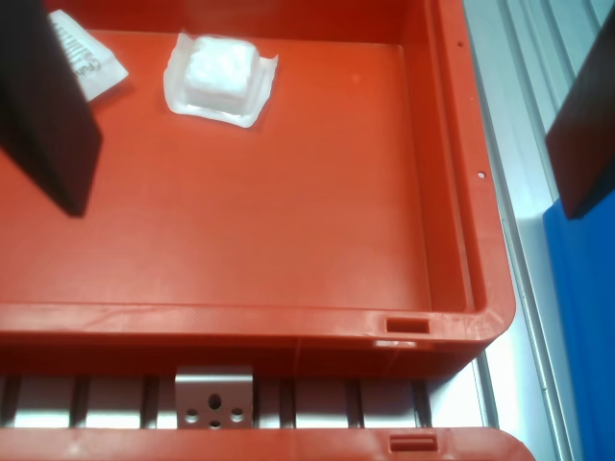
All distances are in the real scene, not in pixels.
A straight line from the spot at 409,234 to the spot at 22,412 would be 26.1 cm long.
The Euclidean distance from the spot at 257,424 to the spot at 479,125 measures 22.1 cm.
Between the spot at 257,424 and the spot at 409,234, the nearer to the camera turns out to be the spot at 257,424.
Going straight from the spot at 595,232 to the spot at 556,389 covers 9.8 cm.
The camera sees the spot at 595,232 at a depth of 35.3 cm.
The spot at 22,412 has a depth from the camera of 33.2 cm.
